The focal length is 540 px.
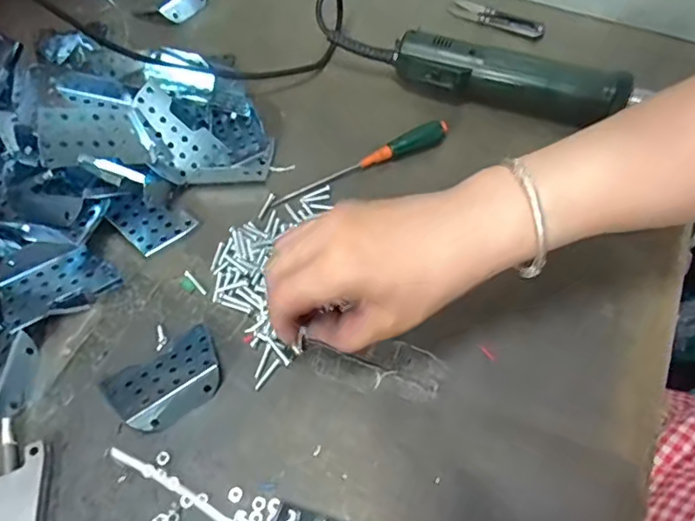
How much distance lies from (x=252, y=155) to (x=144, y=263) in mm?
120

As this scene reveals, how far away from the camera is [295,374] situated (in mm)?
340

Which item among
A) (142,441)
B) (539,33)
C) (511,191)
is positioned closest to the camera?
(511,191)

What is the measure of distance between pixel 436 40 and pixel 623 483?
34.9cm

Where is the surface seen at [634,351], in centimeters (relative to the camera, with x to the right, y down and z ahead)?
(18.4, 5.9, 34.8)

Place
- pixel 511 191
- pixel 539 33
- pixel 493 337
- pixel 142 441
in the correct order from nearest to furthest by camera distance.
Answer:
pixel 511 191
pixel 142 441
pixel 493 337
pixel 539 33

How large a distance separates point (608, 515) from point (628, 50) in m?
0.429

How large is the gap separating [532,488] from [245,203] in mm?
274

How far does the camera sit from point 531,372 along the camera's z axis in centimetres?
34.4

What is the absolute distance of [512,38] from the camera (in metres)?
0.513

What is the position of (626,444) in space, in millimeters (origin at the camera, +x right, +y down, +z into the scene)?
(163, 108, 317)

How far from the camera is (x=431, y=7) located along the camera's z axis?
0.538 m

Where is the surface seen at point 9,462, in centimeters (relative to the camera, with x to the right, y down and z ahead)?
(-19.3, 11.6, 31.2)

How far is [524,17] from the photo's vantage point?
0.523 m

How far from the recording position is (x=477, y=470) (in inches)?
12.29

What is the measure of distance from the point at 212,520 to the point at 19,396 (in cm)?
15.0

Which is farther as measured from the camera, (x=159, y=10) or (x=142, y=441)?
(x=159, y=10)

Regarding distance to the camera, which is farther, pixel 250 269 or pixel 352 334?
pixel 250 269

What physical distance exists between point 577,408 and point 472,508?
0.296ft

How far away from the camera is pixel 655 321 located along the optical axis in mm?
356

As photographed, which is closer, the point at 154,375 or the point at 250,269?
the point at 154,375

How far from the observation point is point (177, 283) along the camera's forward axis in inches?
14.81

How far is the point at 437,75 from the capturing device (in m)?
0.447
